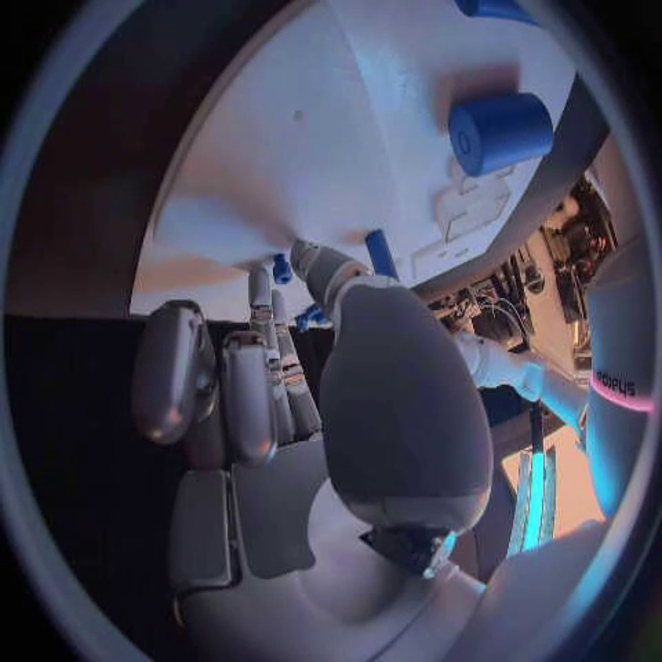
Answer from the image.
depth of the spot at [222, 294]
[meters]
Looks like 0.161 m.

Depth to the spot at [426, 251], please. [meters]
0.204 m or so.

Please give distance of the spot at [366, 157] from the spot at [400, 170]. [meters]
roughly 0.028 m

